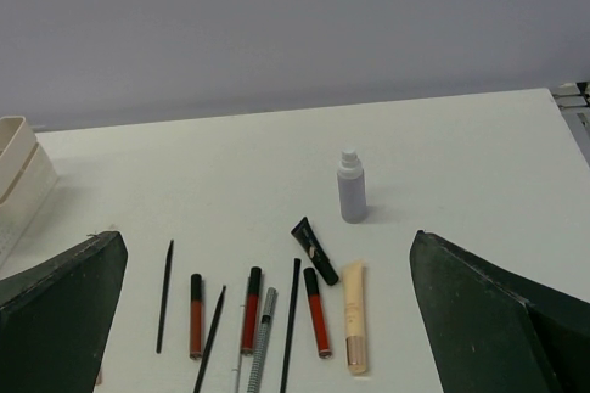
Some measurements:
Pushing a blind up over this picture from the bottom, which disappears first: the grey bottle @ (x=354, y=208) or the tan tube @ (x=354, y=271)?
the tan tube

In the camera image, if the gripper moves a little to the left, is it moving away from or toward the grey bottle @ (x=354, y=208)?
away from

